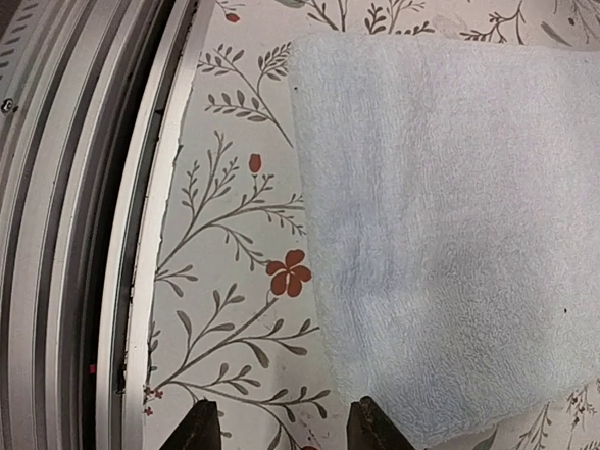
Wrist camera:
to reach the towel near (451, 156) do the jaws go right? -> yes
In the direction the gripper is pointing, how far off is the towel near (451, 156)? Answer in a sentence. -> The towel near (451, 156) is 2.8 inches ahead.
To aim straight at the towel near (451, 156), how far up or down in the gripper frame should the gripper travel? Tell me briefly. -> Approximately 2.4 inches up.
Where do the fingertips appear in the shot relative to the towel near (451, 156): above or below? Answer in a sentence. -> In the shot, the fingertips are below the towel near (451, 156).
